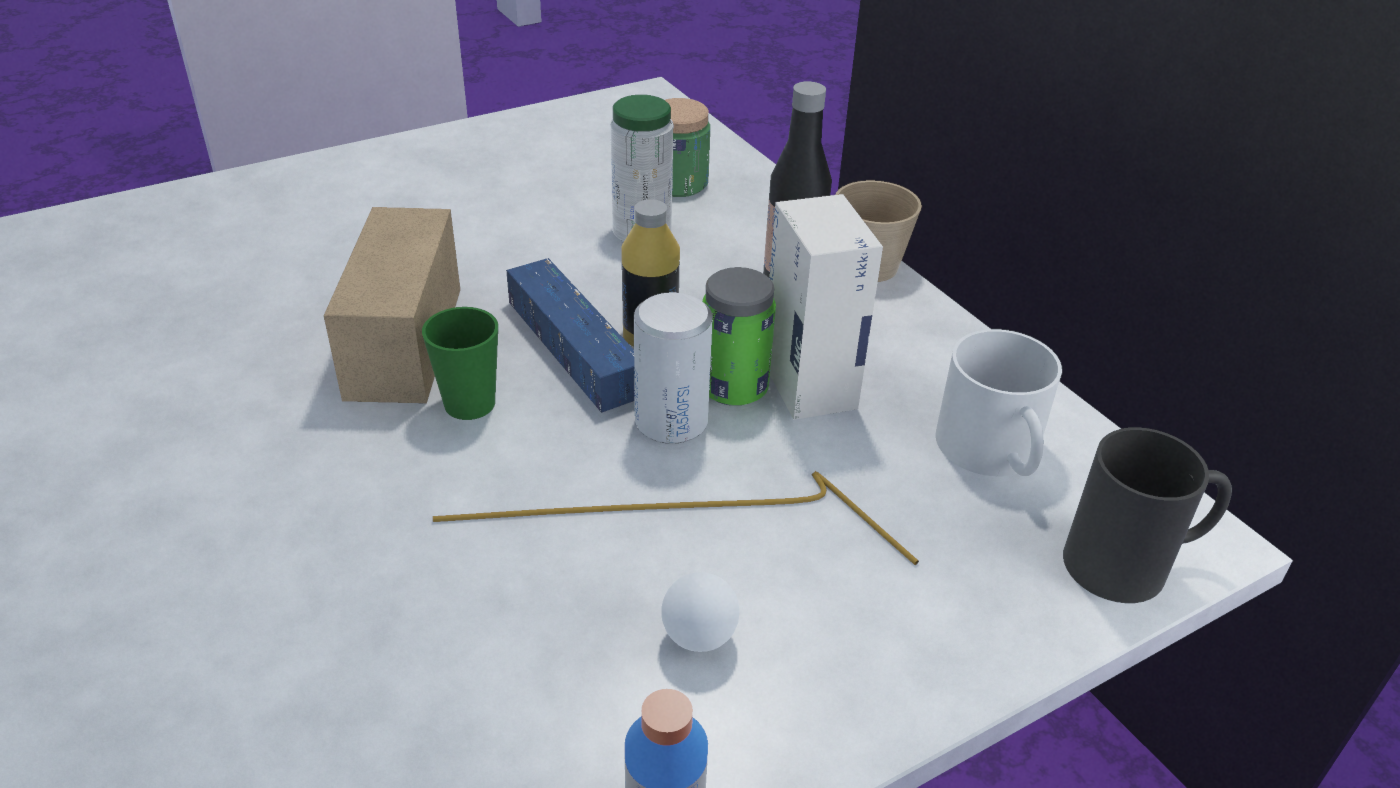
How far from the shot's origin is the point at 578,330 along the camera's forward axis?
1070 mm

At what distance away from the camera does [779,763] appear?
2.512ft

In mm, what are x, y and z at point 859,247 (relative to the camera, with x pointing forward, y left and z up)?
(943, -132, 121)

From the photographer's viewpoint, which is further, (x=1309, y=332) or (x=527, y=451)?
(x=1309, y=332)

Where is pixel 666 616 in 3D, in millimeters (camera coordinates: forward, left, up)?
(814, 24, -159)

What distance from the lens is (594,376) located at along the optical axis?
3.370 feet

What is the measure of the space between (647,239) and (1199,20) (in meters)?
0.680

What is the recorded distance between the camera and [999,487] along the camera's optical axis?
981 millimetres

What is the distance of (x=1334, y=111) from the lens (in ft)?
3.765

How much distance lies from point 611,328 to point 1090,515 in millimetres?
460

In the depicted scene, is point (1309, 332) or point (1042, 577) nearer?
point (1042, 577)

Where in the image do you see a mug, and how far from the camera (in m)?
(1133, 525), 0.835 m

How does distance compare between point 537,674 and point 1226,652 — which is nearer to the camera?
point 537,674

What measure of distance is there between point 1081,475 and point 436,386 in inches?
23.15

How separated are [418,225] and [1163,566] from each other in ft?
2.388

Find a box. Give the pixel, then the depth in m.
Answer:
(574, 333), 1.067 m

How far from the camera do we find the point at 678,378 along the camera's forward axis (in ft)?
3.155

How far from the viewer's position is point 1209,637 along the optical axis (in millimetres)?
1513

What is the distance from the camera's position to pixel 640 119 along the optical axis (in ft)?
3.833
